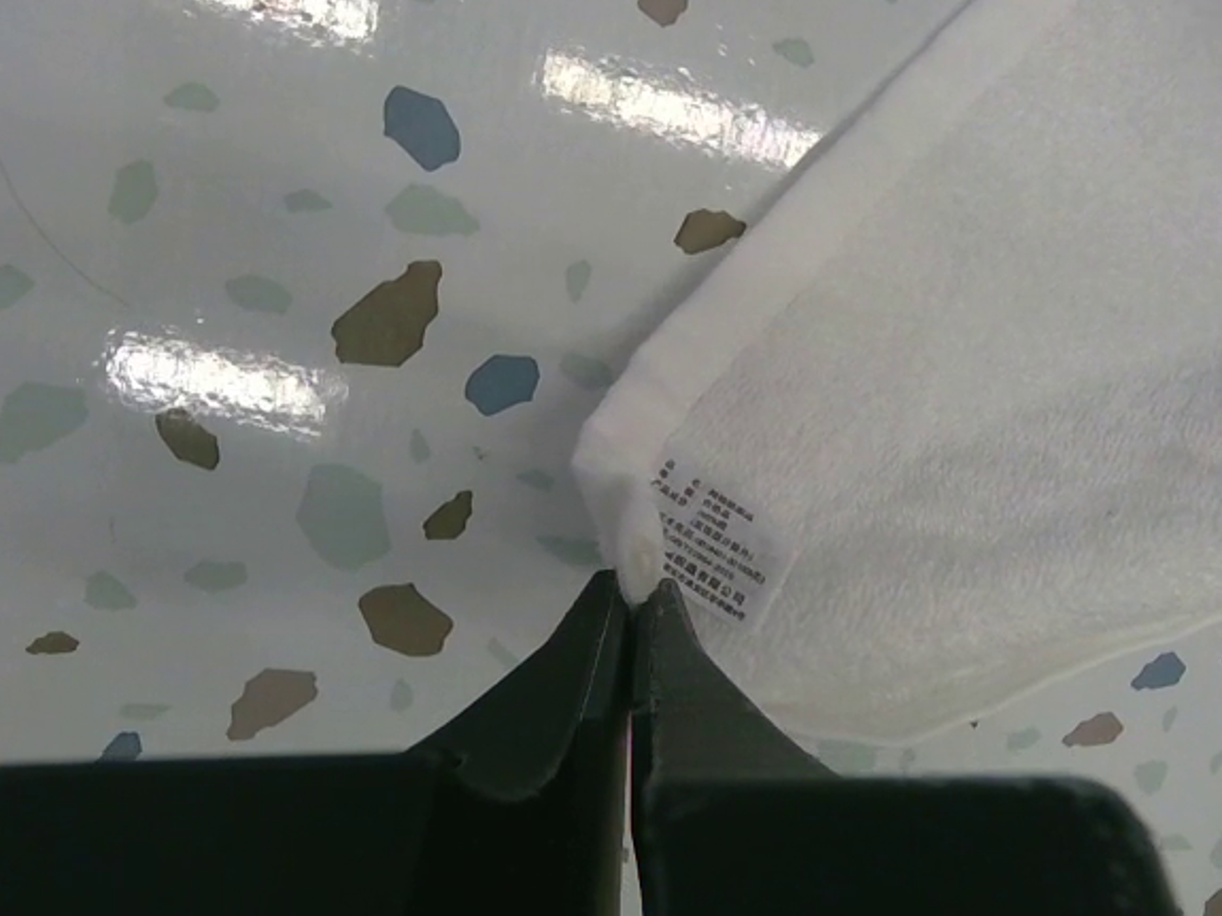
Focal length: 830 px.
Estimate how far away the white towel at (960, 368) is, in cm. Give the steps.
Real span ≈ 17.7 cm
Edge pixels: (960, 15), (960, 717)
Span in the image = 717 - 15 = 702 px
Distance from the camera = focal length · real span / span in the image = 830 · 17.7 / 702 = 20.9 cm
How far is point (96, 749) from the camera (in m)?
0.17
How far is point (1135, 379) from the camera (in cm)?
21.5
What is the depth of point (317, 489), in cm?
17.0
